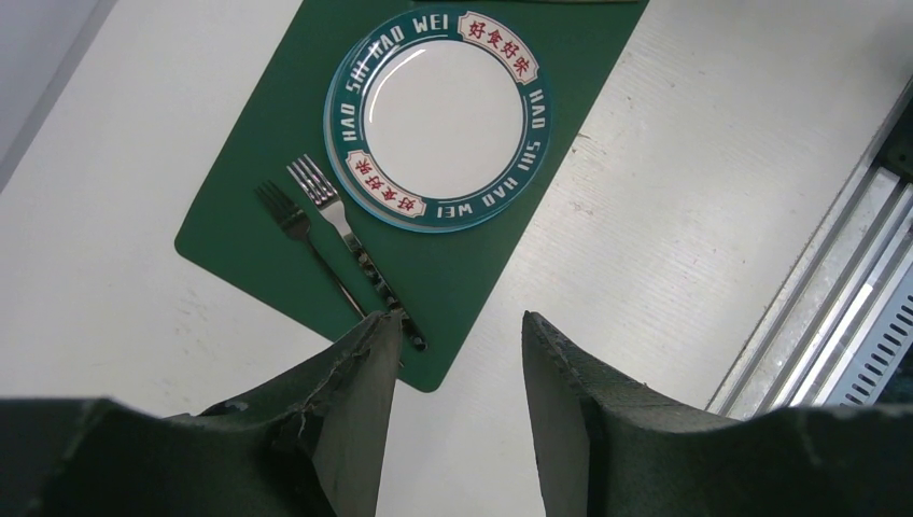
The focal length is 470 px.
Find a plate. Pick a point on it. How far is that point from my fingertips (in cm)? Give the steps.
Where the fingertips would meet: at (458, 321), depth ≈ 14.9 cm
Plate: at (438, 107), depth ≈ 43.3 cm
Forward = object depth - fingertip depth = 43.3 - 14.9 = 28.4 cm
Right of the fingertips ≈ -2.1 cm
Down from the fingertips ≈ -16.4 cm
Total distance = sqrt(forward^2 + right^2 + down^2) = sqrt(28.4^2 + (-2.1)^2 + (-16.4)^2) = 32.9 cm
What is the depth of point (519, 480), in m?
0.443
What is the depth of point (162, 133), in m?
0.444
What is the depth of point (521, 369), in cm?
44.2
